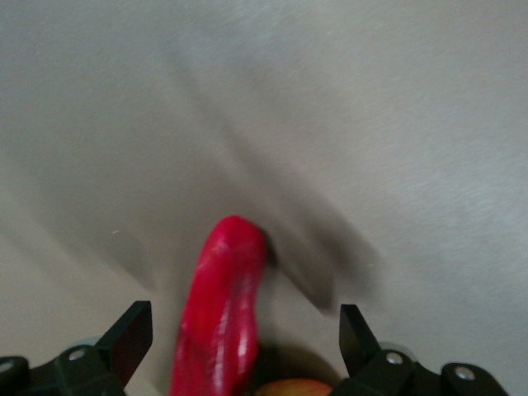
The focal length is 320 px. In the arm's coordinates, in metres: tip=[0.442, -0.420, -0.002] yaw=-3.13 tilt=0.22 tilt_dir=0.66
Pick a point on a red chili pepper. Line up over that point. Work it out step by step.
Red chili pepper: at (221, 317)
Spot straight below the gripper: (246, 322)
Offset right in the image ≈ -0.004 m
Offset up in the image ≈ 0.020 m
Image right, in the arm's axes = (cos(yaw), sin(yaw)) = (cos(-3.13), sin(-3.13)) = (-1.000, -0.012)
Image up, in the arm's axes = (-sin(yaw), cos(yaw)) = (0.012, -1.000)
Move = offset right · image right + offset up · image up = -0.004 · (-1.000, -0.012) + 0.020 · (0.012, -1.000) = (0.004, -0.020) m
Goal = tip + move = (0.442, -0.420) + (0.004, -0.020) = (0.446, -0.440) m
Distance to move = √(0.004² + (-0.020)²) = 0.02040 m
Lined up to begin with (within 0.02 m)? 0.02040 ≥ 0.02, so no
